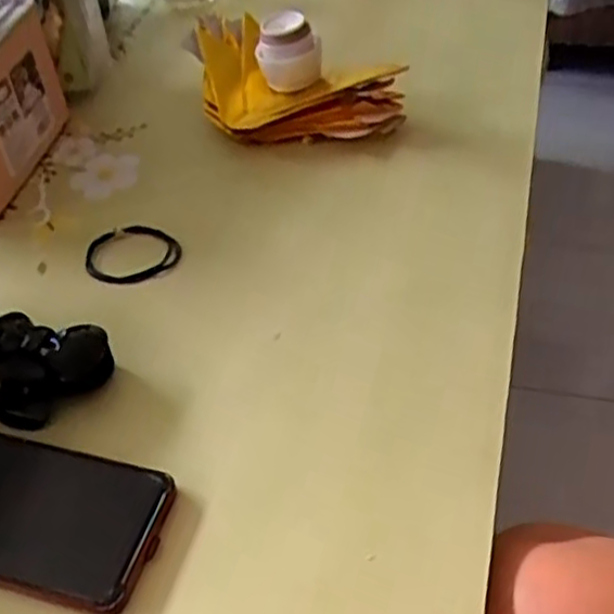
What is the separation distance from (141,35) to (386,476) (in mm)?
569

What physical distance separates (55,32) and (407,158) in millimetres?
311

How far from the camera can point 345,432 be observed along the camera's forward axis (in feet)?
1.397

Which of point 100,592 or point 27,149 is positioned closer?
point 100,592

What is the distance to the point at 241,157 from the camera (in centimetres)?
58.4

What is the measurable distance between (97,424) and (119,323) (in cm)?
7.3

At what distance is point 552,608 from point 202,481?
18.4 cm

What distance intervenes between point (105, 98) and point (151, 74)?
68mm

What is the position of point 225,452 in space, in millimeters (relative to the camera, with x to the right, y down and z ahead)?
(-45, 80, 410)

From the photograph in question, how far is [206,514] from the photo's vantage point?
1.262 ft

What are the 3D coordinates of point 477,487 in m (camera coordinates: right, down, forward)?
(0.088, 0.093, 0.384)

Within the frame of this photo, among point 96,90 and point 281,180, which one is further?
point 96,90

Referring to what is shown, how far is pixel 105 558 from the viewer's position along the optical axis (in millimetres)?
356

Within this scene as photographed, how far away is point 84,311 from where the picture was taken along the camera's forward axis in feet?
1.605

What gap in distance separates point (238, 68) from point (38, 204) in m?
0.196

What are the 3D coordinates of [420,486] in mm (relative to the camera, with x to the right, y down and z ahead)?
(61, 96, 399)

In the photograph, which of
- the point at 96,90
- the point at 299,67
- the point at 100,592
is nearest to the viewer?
the point at 100,592

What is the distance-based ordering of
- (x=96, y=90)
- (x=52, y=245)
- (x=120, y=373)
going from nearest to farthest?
(x=120, y=373), (x=52, y=245), (x=96, y=90)

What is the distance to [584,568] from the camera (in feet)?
1.148

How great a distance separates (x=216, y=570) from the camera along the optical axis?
362 millimetres

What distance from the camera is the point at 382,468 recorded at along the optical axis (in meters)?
0.409

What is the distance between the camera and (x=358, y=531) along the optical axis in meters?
0.386

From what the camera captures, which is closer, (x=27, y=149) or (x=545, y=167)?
(x=27, y=149)
